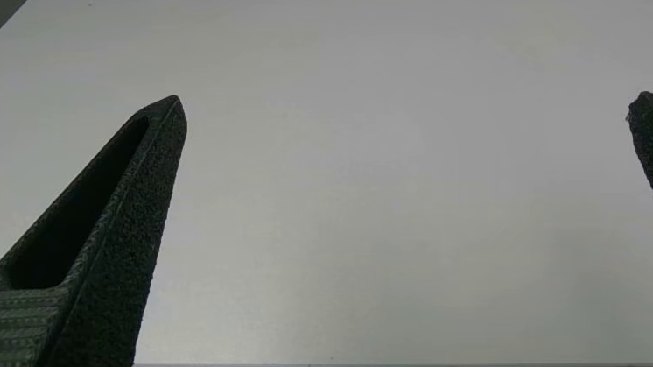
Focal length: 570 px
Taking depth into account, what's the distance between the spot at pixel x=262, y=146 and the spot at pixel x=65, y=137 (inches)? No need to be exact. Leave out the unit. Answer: 4
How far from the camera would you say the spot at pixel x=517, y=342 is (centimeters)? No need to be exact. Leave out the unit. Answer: 22
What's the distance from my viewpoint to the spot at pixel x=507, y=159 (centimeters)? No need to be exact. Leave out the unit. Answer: 28
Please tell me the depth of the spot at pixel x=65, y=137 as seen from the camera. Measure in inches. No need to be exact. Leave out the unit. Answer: 13
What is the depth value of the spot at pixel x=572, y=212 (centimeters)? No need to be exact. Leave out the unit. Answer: 26
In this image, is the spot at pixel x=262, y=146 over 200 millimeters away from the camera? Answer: Yes
